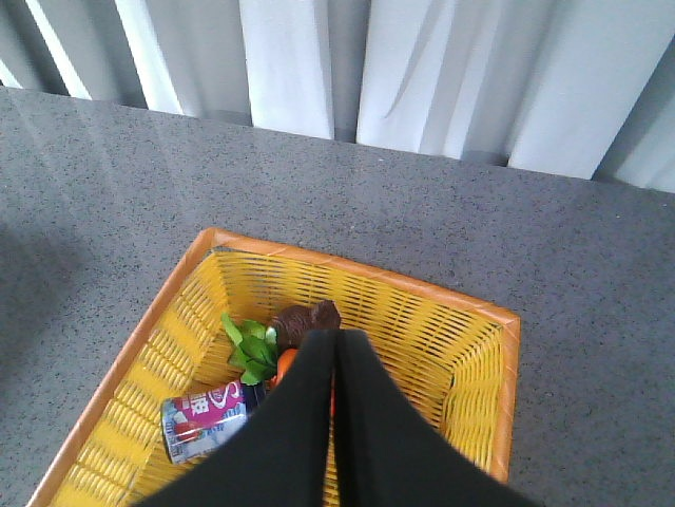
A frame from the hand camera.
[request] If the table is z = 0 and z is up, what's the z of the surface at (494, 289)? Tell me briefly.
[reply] Measured up from the table, the surface at (494, 289) is at 0.0 cm.
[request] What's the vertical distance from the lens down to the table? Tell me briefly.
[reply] The lens's height over the table is 44.7 cm.
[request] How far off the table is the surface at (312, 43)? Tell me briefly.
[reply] Relative to the table, the height of the surface at (312, 43) is 13.1 cm.
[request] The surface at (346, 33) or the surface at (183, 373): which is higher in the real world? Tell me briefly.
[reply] The one that's higher is the surface at (346, 33).
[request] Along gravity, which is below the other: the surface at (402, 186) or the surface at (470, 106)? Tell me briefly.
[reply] The one that's lower is the surface at (402, 186).
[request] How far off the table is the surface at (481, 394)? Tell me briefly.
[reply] The surface at (481, 394) is 4.4 cm above the table.
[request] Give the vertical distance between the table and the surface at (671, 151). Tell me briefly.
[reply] Measured up from the table, the surface at (671, 151) is at 5.4 cm.
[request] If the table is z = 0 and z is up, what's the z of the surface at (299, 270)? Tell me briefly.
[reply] Relative to the table, the height of the surface at (299, 270) is 5.5 cm.
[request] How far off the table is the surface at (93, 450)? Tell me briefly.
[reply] Relative to the table, the height of the surface at (93, 450) is 6.1 cm.
